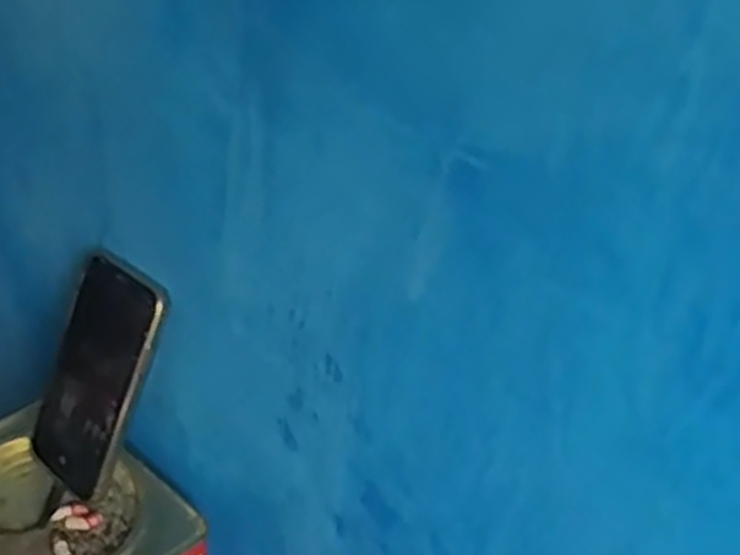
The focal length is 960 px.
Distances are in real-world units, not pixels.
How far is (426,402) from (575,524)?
8.0 cm

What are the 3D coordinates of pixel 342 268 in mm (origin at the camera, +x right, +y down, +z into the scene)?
(-13, -3, 426)

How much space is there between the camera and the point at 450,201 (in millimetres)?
372

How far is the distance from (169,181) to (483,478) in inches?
8.86

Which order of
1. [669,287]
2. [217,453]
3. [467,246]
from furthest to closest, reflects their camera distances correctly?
[217,453] > [467,246] > [669,287]

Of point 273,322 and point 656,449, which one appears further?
point 273,322

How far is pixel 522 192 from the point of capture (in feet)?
1.15

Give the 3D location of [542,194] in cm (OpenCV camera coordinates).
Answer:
(5.8, -2.8, 34.6)

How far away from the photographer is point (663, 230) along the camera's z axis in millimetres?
321

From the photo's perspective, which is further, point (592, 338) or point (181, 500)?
point (181, 500)

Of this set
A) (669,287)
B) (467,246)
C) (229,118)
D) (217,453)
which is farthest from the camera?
(217,453)

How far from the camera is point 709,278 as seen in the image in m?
0.32

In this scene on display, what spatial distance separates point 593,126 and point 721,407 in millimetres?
101

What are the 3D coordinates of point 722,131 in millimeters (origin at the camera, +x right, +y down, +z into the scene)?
(99, -40, 296)

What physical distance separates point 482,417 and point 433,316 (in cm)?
4.8

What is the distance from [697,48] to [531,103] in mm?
56

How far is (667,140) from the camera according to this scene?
1.010ft

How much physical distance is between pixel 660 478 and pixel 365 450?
0.16 meters

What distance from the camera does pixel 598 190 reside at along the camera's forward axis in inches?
13.01

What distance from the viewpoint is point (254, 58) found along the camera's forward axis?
416mm

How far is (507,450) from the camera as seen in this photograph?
404 mm

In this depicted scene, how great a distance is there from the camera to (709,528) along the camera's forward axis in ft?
1.14
